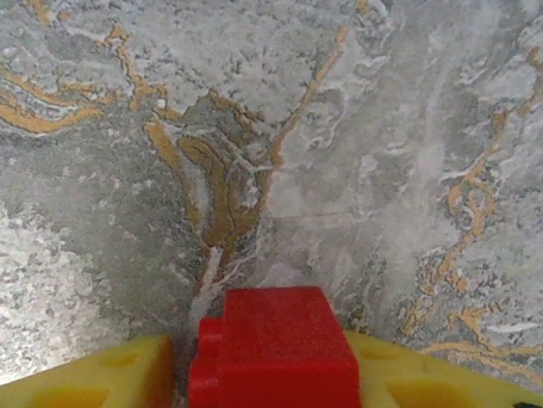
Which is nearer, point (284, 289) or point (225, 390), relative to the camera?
point (225, 390)

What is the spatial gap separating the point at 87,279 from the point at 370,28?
0.074m

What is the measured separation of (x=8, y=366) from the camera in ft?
0.302

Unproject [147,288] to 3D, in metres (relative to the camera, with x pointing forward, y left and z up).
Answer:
(0.092, 0.025, -0.017)

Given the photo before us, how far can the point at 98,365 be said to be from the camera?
7.6cm

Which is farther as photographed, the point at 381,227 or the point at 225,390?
the point at 381,227

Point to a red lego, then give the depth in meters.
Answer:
(276,369), 0.067 meters

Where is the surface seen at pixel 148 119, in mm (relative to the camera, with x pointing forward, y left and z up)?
(87, 24, 16)

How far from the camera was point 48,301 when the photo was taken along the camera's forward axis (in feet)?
0.298

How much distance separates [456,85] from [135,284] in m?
0.074

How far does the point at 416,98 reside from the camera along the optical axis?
91 mm

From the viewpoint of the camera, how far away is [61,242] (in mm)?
89

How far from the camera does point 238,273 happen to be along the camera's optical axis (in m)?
0.093

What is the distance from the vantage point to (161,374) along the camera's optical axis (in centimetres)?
8.2

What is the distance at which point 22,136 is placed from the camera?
0.280 feet

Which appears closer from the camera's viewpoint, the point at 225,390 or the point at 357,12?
the point at 225,390

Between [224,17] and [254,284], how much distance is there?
0.052 meters

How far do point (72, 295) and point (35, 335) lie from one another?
0.011 metres
